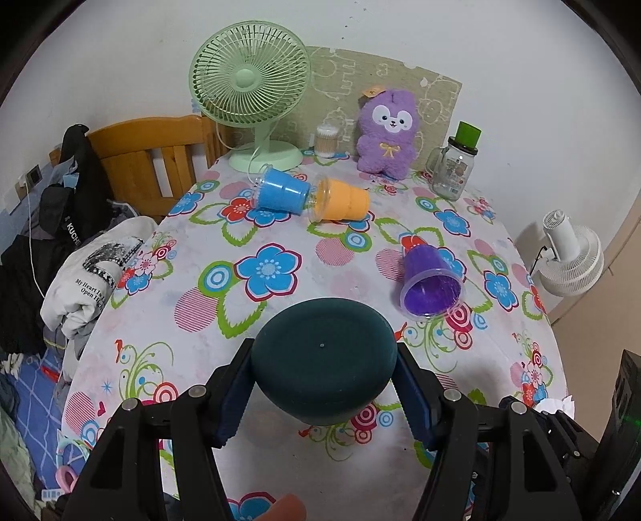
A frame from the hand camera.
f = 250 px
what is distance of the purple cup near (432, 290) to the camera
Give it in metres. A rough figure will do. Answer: The camera is 0.30 m from the purple cup near (432, 290).
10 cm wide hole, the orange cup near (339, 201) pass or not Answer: yep
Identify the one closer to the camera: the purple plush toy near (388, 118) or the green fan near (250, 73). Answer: Should be the green fan.
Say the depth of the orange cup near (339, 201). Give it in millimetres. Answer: I'd say 342 mm.
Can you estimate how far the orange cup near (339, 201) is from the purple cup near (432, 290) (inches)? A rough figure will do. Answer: Straight line: 7 in.
